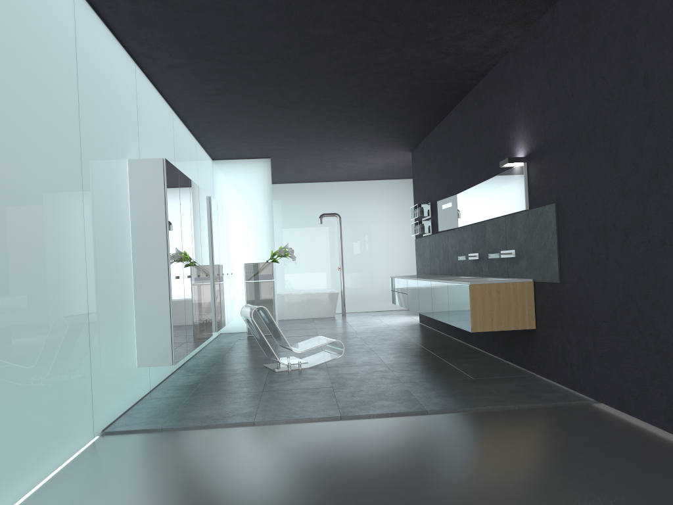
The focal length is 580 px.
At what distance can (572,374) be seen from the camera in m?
5.71

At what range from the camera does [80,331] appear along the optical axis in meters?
4.66

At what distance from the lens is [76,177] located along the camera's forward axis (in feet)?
15.5

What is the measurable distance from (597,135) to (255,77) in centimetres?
427

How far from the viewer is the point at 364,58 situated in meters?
6.93

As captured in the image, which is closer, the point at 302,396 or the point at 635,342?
the point at 635,342

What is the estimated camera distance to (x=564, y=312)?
228 inches

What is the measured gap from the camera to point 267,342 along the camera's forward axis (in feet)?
24.6

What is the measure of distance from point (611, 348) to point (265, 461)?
304cm

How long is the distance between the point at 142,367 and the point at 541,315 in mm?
4406

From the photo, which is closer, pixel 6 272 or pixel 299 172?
pixel 6 272

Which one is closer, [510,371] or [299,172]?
[510,371]

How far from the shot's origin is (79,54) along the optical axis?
16.2ft

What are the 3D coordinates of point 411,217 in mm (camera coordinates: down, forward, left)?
(-989, 12040, -1555)

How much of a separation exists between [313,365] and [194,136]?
199 inches

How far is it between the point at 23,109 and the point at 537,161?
16.0 ft

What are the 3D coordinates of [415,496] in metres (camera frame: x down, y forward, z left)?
(1.33, 3.35, -0.46)

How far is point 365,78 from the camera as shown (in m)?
7.68

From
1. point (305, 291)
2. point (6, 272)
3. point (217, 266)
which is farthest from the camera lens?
point (305, 291)

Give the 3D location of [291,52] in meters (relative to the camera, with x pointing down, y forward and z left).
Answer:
(-2.42, 6.65, 0.51)

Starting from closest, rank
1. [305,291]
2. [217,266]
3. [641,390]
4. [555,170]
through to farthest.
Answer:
[641,390] → [555,170] → [217,266] → [305,291]

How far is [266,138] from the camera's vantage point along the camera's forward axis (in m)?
10.9

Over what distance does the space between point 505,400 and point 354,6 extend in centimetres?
398
